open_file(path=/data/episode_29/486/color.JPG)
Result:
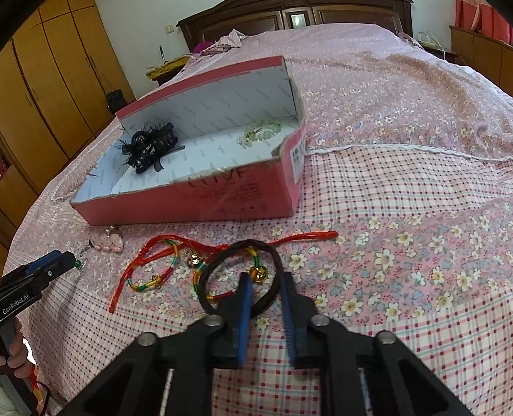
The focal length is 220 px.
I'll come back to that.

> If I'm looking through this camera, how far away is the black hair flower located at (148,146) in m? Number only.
0.263
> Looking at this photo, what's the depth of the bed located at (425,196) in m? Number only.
0.131
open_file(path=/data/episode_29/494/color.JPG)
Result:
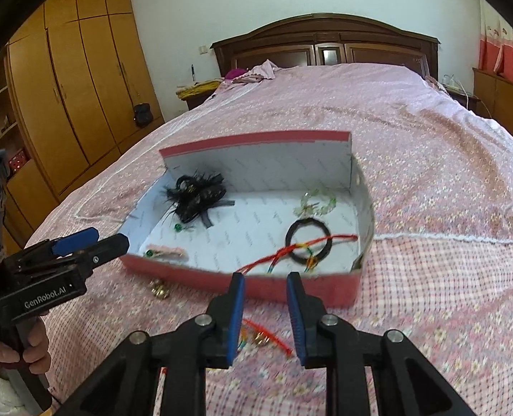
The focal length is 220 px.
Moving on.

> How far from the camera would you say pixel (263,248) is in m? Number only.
0.225
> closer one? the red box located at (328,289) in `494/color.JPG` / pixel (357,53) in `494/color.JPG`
red box located at (328,289) in `494/color.JPG`
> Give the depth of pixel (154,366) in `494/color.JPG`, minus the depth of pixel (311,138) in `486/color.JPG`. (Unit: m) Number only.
-0.162
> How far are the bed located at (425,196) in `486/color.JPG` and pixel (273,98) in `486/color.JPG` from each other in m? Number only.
0.198
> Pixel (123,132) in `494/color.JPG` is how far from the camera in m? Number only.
1.828
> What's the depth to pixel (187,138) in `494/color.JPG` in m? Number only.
0.628
